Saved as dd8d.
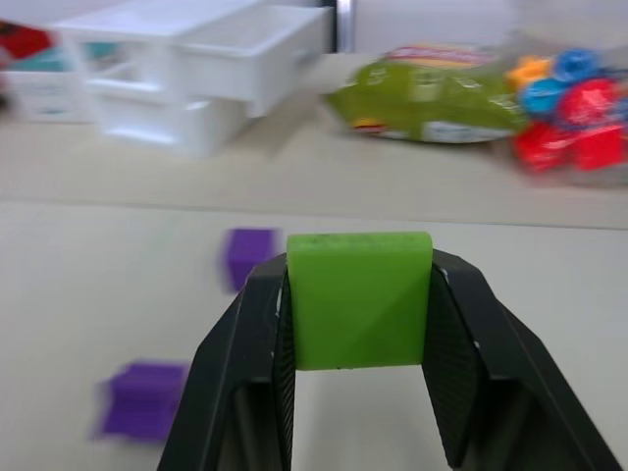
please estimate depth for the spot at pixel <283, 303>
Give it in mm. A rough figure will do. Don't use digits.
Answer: Seventy-one millimetres.
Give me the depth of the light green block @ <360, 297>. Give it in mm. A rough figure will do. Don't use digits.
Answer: Seventy-nine millimetres.
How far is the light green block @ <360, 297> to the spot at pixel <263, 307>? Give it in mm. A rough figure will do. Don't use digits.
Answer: Twenty-two millimetres.
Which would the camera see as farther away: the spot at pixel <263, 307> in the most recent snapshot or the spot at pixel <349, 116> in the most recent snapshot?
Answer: The spot at pixel <349, 116> in the most recent snapshot.
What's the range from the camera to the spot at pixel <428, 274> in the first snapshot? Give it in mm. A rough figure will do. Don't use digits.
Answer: Seventy-eight millimetres.
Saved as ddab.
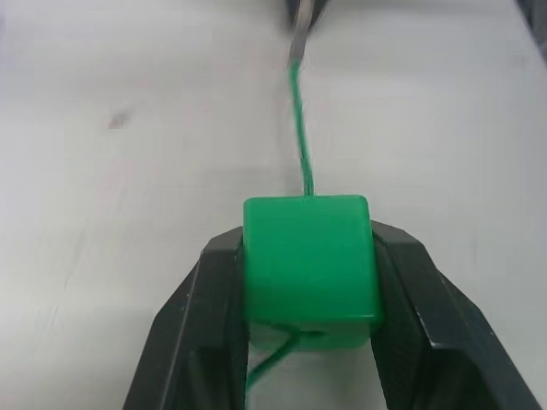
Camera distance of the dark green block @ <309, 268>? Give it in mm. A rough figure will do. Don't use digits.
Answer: Seventy-four millimetres.
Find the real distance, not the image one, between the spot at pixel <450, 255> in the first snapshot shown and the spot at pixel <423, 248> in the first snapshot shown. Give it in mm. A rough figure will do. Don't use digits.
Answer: Eight millimetres.
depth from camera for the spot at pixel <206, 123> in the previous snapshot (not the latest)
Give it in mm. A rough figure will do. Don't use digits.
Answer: Three hundred forty-four millimetres.
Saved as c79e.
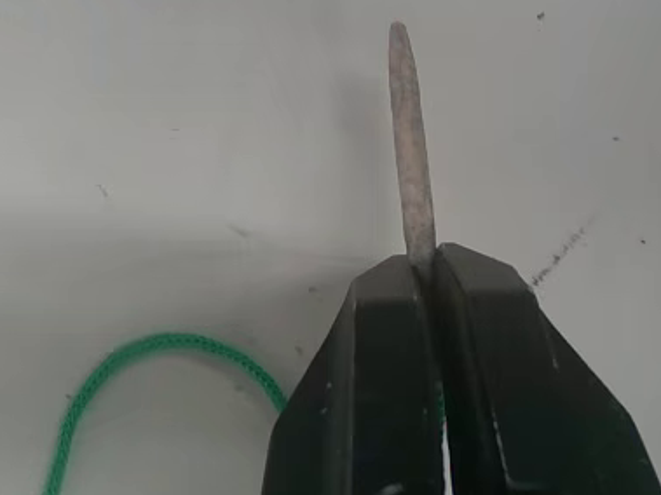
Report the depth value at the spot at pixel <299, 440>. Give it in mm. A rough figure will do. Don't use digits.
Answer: Sixty-eight millimetres.
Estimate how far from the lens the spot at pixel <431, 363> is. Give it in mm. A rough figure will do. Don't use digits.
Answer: Seventy millimetres.
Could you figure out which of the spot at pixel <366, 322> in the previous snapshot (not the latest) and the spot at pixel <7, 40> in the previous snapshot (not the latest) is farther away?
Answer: The spot at pixel <7, 40> in the previous snapshot (not the latest).
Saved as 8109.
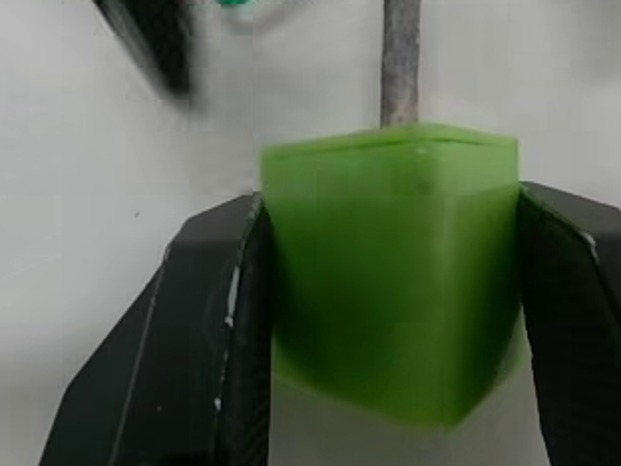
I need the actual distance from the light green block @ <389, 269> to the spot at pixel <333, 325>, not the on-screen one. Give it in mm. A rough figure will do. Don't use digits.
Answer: Ten millimetres.
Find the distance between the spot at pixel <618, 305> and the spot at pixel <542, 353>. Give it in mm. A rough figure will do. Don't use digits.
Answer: Nineteen millimetres.
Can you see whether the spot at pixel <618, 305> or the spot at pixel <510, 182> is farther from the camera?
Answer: The spot at pixel <510, 182>.
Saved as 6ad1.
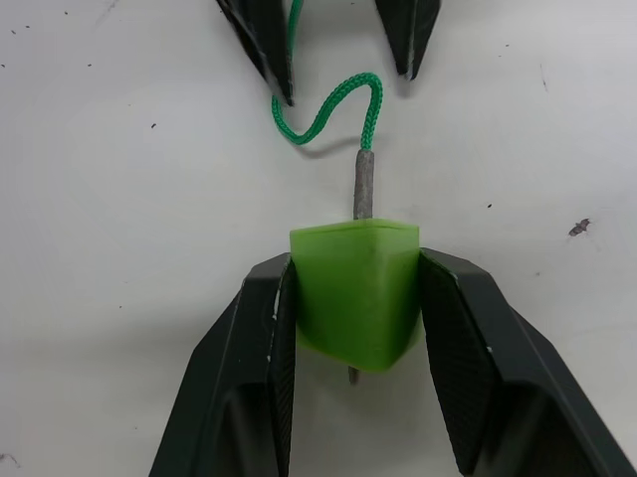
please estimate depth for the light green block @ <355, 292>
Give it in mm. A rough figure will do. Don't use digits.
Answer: Eighty-two millimetres.
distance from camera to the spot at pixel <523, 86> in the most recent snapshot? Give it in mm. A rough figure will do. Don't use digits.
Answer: One hundred twelve millimetres.
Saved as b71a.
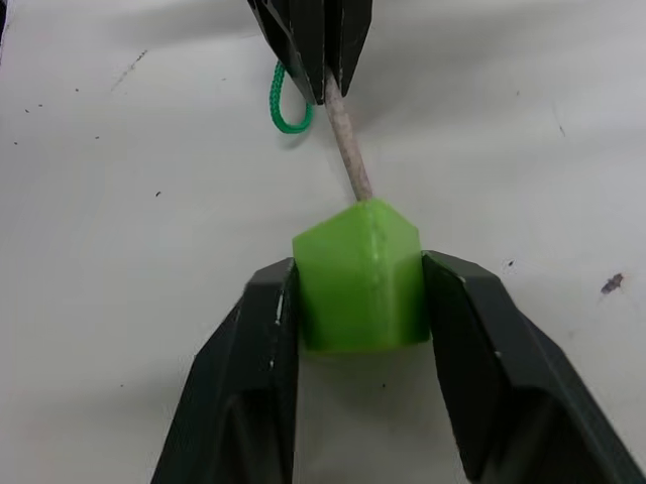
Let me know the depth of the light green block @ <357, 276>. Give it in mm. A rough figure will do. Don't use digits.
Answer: Seventy-nine millimetres.
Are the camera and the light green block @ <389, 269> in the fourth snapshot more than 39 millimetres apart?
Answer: Yes.
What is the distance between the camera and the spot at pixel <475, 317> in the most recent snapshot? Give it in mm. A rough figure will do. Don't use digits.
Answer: Sixty-five millimetres.
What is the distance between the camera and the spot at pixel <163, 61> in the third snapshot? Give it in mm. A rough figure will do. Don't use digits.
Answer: One hundred eighteen millimetres.
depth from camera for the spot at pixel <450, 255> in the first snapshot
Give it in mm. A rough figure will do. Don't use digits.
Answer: Seventy-nine millimetres.
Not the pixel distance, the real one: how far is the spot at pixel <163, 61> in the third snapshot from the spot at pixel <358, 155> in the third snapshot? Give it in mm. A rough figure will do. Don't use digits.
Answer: Thirty-seven millimetres.
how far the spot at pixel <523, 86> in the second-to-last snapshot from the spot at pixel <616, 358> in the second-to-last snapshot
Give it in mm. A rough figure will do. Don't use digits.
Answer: Seventy-seven millimetres.
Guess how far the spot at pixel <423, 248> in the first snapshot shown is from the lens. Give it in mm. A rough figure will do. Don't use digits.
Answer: Seventy-five millimetres.
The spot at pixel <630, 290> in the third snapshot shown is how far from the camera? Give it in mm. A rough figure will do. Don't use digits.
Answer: One hundred twenty-five millimetres.
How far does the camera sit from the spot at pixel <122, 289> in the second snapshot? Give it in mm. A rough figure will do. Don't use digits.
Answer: Ninety-eight millimetres.
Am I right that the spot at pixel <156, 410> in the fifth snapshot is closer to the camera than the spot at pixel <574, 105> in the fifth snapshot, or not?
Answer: Yes.
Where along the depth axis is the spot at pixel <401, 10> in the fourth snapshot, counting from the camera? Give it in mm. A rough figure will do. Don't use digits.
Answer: One hundred four millimetres.
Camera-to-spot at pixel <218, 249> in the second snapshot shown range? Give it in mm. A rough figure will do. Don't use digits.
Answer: Seventy-seven millimetres.
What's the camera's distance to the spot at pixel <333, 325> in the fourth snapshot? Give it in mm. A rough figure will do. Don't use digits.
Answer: Eighty-eight millimetres.
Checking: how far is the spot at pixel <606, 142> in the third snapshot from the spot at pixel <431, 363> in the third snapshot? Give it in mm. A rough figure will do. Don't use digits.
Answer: Seventy-nine millimetres.
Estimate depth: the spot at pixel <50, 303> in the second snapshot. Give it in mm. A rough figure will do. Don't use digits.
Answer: Ninety-six millimetres.
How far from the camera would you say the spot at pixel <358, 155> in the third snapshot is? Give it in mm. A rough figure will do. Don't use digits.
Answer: One hundred twenty millimetres.
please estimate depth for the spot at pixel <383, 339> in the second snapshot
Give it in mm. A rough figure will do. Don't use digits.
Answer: Seventy-two millimetres.
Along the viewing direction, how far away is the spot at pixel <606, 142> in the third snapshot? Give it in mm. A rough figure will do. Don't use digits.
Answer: One hundred twenty-nine millimetres.
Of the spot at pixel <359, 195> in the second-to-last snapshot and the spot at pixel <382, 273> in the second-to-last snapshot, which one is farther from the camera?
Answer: The spot at pixel <359, 195> in the second-to-last snapshot.
